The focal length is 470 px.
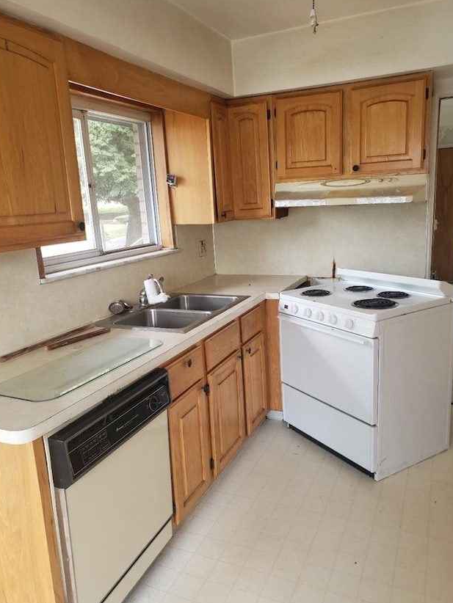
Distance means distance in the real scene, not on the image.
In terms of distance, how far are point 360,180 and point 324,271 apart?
762mm

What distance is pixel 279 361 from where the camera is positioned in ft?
9.84

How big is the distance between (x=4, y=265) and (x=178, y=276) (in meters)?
1.41

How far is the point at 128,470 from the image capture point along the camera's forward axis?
1649 millimetres

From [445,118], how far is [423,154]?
13.1 feet

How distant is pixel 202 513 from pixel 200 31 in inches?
103

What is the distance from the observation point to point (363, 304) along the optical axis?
2458mm

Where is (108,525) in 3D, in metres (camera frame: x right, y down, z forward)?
(-0.40, 0.75, 1.55)

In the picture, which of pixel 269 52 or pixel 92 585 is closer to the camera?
pixel 92 585

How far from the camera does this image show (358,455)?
8.10ft

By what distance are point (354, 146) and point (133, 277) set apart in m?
1.57

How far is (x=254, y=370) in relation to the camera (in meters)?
2.83

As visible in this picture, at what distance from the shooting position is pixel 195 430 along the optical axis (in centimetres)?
214

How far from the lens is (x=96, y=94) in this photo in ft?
7.80

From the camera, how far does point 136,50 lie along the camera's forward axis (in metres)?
2.13

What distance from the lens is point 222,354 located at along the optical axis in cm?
240

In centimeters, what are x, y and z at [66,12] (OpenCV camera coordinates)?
(-59, -108, 174)

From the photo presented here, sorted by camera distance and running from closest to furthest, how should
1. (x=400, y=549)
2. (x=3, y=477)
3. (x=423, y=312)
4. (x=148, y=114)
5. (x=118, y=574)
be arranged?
(x=3, y=477)
(x=118, y=574)
(x=400, y=549)
(x=423, y=312)
(x=148, y=114)

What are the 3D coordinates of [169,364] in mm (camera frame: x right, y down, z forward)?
(-234, 260, 1928)

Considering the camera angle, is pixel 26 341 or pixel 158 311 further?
pixel 158 311

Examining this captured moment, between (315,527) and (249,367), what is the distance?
0.94 metres

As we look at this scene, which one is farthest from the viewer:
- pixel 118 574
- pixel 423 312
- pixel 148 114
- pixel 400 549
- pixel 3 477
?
pixel 148 114
